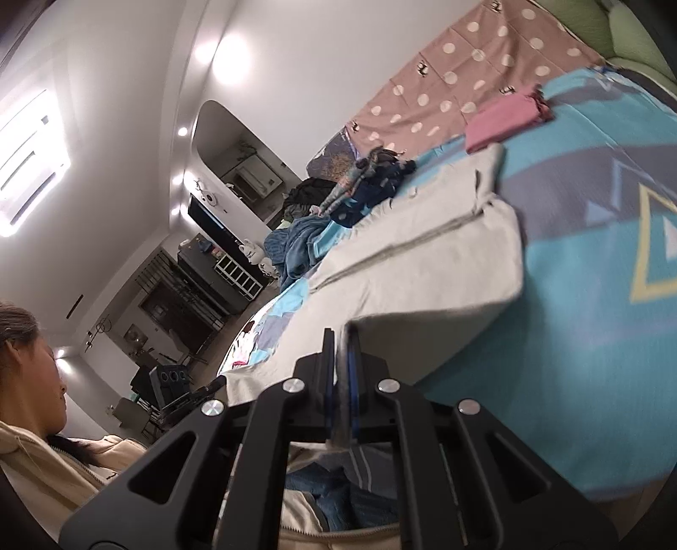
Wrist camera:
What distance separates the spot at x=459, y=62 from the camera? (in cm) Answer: Depth: 85.9 cm.
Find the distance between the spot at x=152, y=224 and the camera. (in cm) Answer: That's 420.6 cm.
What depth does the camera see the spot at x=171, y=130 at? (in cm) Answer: Estimated at 225.9 cm.
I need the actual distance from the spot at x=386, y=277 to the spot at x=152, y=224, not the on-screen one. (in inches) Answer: Somewhere around 216.8 in.
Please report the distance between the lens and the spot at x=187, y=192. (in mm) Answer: About 3813 mm from the camera.
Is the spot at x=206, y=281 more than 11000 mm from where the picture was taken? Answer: No
